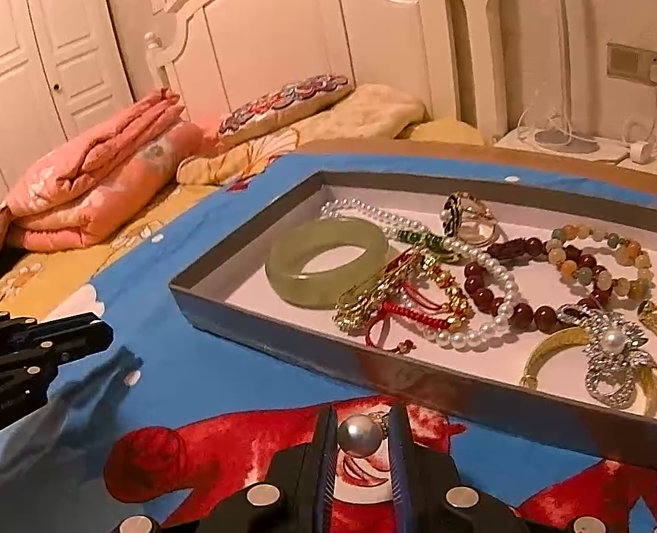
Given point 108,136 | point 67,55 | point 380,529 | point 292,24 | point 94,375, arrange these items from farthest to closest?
point 67,55 > point 292,24 > point 108,136 > point 94,375 > point 380,529

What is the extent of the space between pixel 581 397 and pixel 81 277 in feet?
3.120

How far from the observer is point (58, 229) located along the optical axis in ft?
3.262

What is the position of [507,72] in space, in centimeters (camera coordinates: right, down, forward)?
(44.5, -51.7, 90.9)

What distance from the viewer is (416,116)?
1.034 m

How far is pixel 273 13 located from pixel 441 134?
0.739 metres

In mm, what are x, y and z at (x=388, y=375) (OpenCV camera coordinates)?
(25, 45, 163)

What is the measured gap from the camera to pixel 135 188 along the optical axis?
1022mm

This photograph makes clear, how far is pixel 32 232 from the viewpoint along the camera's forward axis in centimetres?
106.0

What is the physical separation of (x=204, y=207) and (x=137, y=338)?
18.9 cm

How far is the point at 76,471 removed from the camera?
17.2cm

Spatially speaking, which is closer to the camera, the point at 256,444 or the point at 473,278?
the point at 256,444

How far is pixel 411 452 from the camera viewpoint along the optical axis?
86mm

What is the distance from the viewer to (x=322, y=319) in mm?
227

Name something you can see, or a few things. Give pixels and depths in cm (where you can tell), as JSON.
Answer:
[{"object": "white headboard", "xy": [306, 17], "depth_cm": 112.6}, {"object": "white pearl strand", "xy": [499, 320]}, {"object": "shallow grey cardboard tray", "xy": [493, 404], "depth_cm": 13.8}, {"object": "folded pink quilt", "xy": [89, 179], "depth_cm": 93.2}, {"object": "pale green jade bangle", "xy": [326, 261]}, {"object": "matching pearl", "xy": [358, 434], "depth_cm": 11.3}]

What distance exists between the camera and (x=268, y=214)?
12.08 inches

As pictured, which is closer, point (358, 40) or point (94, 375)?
point (94, 375)

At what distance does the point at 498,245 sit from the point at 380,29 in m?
1.022
